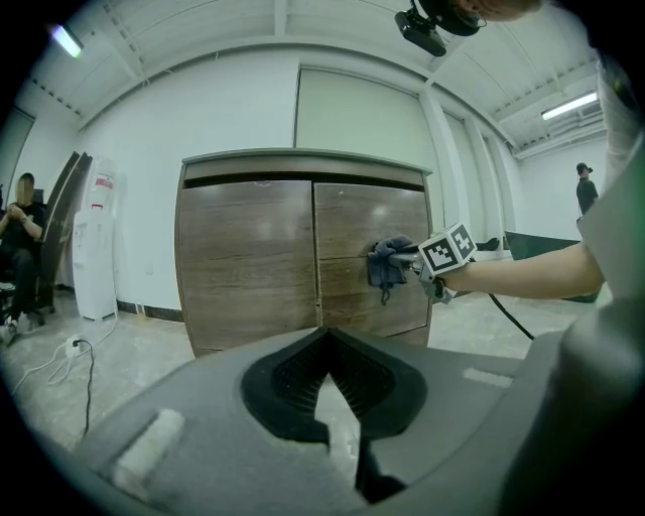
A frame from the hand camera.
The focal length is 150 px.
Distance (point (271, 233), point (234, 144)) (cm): 95.8
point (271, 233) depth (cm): 35.7
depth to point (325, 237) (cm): 38.0
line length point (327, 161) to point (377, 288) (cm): 37.6
